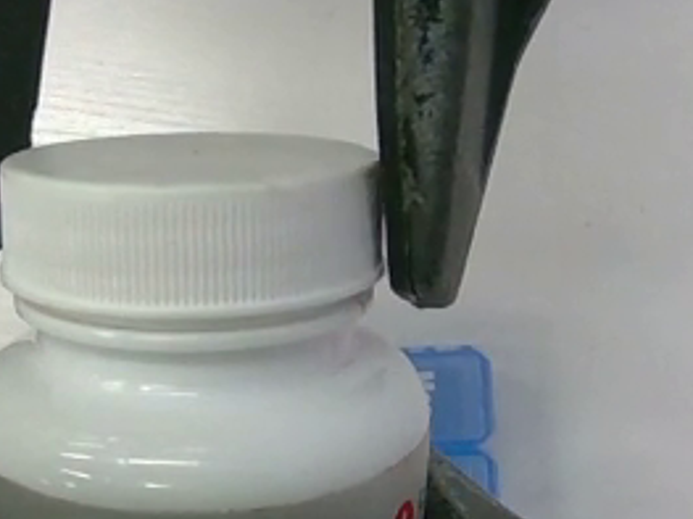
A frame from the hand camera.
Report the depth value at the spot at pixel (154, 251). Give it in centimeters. 8.7 centimeters
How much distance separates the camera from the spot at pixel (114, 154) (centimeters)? 10.4 centimeters
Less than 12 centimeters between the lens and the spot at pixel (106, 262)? yes
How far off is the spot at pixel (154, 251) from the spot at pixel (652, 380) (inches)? 10.1 inches
